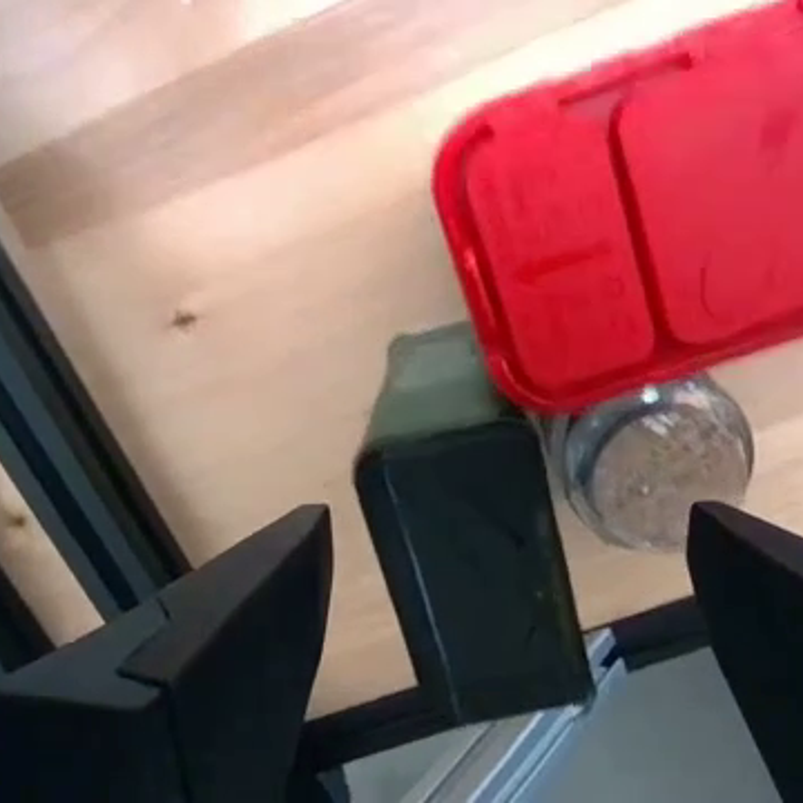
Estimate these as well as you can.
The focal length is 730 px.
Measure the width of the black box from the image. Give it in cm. 3.1cm
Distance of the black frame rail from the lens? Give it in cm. 18.2cm
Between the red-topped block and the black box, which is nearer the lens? the red-topped block
